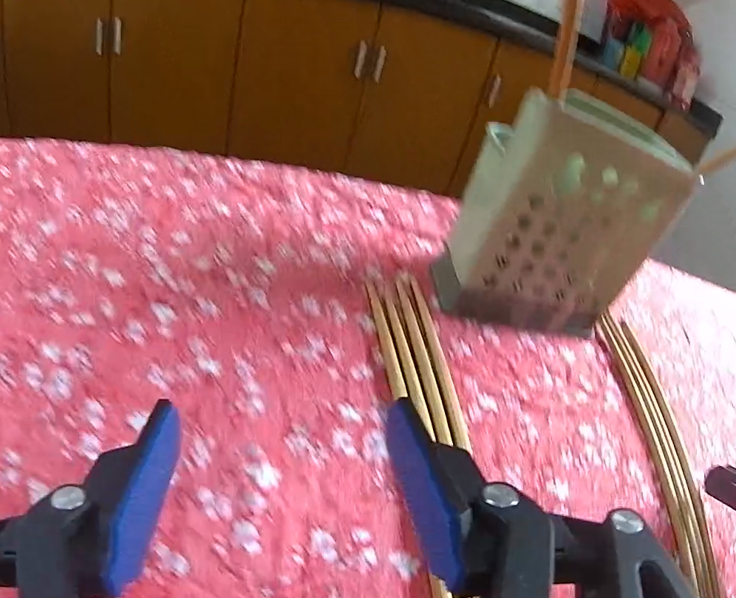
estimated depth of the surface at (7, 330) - 17.3 centimeters.
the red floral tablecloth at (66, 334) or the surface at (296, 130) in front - The red floral tablecloth at (66, 334).
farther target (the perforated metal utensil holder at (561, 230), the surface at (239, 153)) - The surface at (239, 153).
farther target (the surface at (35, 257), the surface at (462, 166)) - The surface at (462, 166).
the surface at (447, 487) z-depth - 8.4 centimeters.
